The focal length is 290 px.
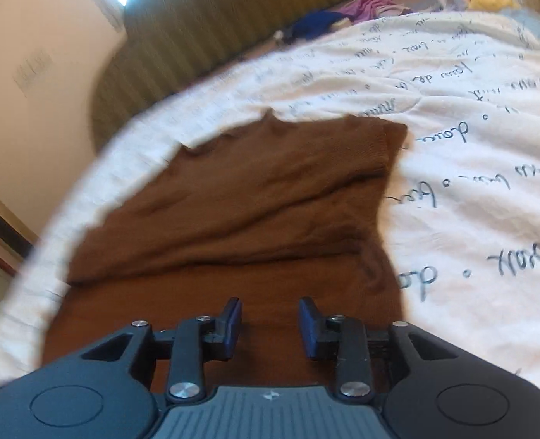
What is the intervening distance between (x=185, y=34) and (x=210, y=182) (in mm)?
991

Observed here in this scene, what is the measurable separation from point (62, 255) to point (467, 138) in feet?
1.875

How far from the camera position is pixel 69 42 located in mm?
769

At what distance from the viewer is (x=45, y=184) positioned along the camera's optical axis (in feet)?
2.994

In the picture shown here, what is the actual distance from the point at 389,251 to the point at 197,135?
0.365m

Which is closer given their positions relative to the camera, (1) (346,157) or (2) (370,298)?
(2) (370,298)

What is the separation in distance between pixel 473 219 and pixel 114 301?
0.314 meters

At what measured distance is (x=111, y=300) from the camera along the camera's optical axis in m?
0.261

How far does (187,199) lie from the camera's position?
0.301 metres

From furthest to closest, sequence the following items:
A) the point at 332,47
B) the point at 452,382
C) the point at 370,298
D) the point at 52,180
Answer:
the point at 52,180 → the point at 332,47 → the point at 370,298 → the point at 452,382

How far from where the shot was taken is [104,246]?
1.079 ft

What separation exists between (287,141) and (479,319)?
251 millimetres

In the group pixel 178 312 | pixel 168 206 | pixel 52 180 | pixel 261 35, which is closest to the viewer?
pixel 178 312

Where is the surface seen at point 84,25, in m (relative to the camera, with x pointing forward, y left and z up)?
(0.770, 0.727, 0.783)

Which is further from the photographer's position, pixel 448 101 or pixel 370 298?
pixel 448 101

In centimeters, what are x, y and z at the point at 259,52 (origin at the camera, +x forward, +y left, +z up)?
(94.9, 3.9, 62.0)

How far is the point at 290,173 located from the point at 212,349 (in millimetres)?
177

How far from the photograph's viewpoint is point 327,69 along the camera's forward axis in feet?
1.228

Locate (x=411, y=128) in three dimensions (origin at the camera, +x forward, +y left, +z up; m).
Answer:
(0.226, -0.125, 0.082)

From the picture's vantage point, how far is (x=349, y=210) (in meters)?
0.193

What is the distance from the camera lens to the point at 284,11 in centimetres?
107.2

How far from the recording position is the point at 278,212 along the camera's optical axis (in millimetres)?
224
